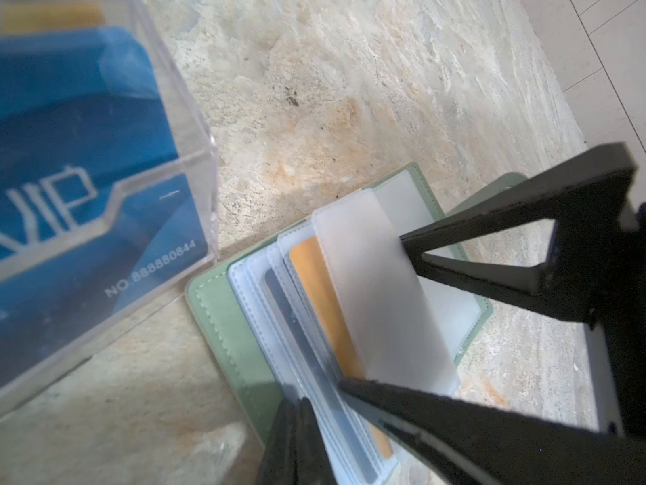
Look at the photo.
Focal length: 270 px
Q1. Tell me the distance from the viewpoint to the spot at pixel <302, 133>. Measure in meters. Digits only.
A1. 0.145

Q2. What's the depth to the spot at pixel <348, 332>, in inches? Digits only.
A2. 4.2

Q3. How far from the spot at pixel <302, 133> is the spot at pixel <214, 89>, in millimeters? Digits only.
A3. 46

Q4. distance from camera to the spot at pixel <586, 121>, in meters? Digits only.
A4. 0.563

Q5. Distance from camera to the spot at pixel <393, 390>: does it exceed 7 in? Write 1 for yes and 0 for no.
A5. 0

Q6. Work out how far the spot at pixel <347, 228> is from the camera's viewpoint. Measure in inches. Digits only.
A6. 4.7

